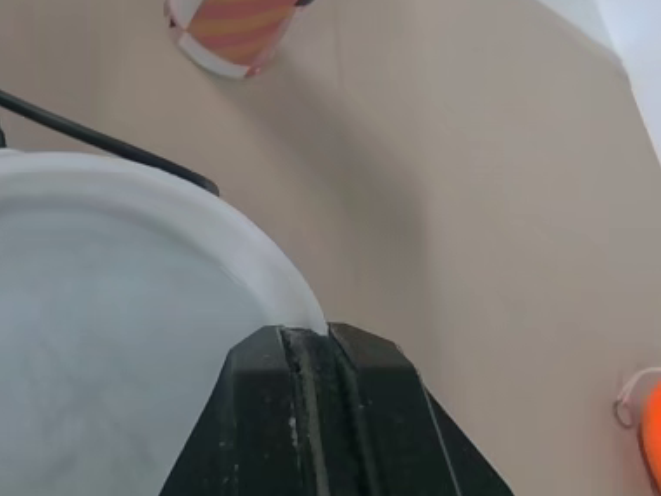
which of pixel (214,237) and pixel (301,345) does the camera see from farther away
pixel (214,237)
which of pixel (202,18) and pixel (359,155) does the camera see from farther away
pixel (359,155)
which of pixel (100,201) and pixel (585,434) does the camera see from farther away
pixel (585,434)
